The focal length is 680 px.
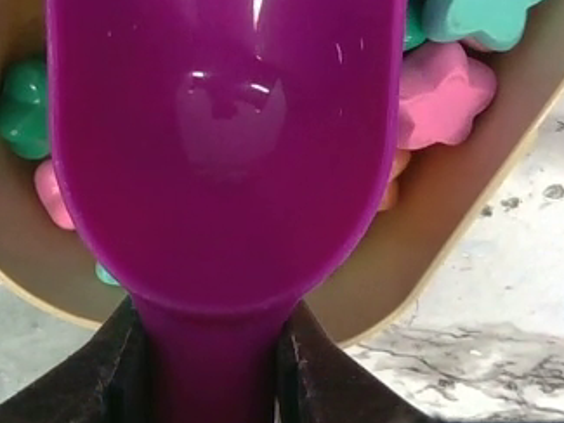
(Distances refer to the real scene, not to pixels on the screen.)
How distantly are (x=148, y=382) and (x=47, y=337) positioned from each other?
0.114m

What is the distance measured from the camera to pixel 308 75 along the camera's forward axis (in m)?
0.118

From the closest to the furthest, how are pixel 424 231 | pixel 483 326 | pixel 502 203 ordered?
pixel 424 231
pixel 502 203
pixel 483 326

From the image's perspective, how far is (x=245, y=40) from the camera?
0.389 feet

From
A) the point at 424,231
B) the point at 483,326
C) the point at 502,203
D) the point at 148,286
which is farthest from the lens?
the point at 483,326

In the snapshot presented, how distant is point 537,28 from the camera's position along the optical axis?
0.446ft

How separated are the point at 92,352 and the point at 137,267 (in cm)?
1.7

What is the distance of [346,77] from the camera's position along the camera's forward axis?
0.115 metres

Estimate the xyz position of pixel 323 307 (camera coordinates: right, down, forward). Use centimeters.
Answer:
(1.0, 2.4, 16.9)

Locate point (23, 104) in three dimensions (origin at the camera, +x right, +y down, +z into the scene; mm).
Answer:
(-53, -22, 138)

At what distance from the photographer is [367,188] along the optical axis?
0.114m

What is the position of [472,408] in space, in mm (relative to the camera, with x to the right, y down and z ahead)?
(70, 72, 252)

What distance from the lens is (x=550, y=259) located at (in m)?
0.205

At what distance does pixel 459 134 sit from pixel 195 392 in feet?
0.259

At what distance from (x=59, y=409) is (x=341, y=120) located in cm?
6.5

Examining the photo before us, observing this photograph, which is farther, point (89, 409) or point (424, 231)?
point (424, 231)

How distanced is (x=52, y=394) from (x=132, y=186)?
0.138 feet

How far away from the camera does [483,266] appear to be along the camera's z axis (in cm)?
20.6

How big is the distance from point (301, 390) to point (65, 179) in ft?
0.174

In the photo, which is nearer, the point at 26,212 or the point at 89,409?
the point at 89,409

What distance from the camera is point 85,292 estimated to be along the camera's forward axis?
166mm

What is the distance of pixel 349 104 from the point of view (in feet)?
0.378

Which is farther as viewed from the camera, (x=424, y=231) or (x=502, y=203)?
(x=502, y=203)
